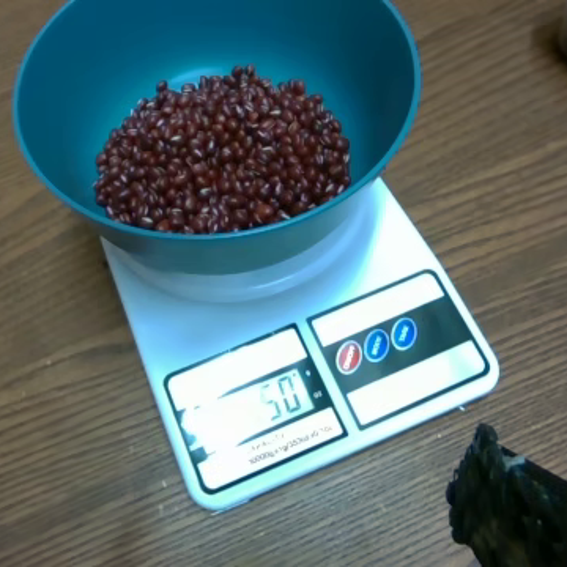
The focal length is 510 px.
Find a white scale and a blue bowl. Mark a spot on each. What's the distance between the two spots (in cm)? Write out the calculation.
White scale: pixel (311, 353), depth ≈ 23.7 cm
Blue bowl: pixel (112, 46), depth ≈ 25.9 cm
Gap in the image plane ≈ 18.1 cm
Depth gap = 25.9 - 23.7 = 2.2 cm
Distance = sqrt(gap in the image plane^2 + depth gap^2) = sqrt(18.1^2 + 2.2^2) = 18.2 cm
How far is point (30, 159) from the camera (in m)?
0.19
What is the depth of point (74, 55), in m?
0.24
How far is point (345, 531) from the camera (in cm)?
21.9
